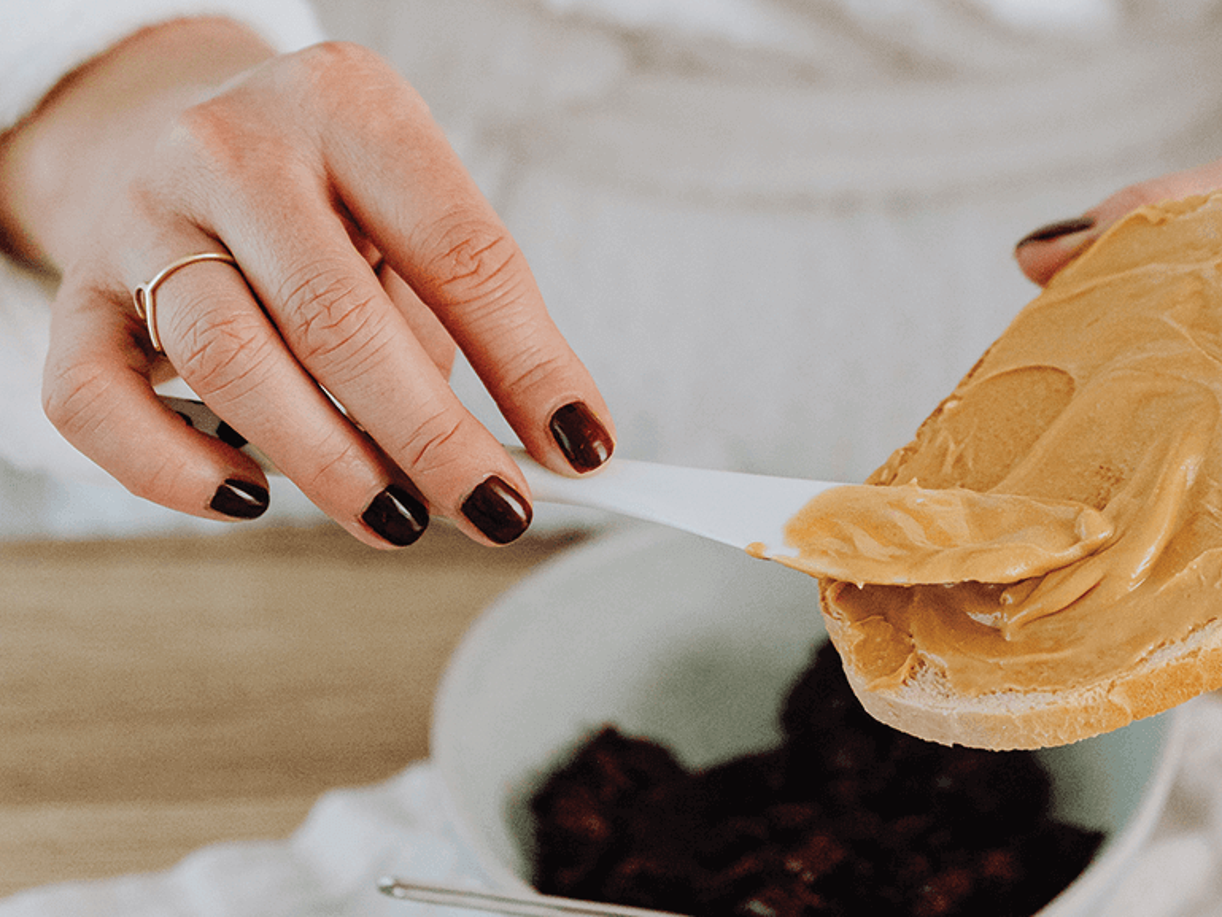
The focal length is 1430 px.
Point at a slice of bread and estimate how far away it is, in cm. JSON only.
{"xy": [1176, 452], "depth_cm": 27.4}
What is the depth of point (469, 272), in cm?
28.8
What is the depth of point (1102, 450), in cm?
28.6
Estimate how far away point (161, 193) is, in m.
0.29
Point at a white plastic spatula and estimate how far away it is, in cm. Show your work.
Location: (766, 514)
Opposite edges: (164, 398), (1102, 544)
Size in the image = sqrt((1102 - 164)^2 + (544 - 398)^2) = 949 px
Physical size ≈ 18.5 cm
Distance from the camera = focal length * physical size / size in the image = 1430 * 18.5 / 949 = 27.9 cm
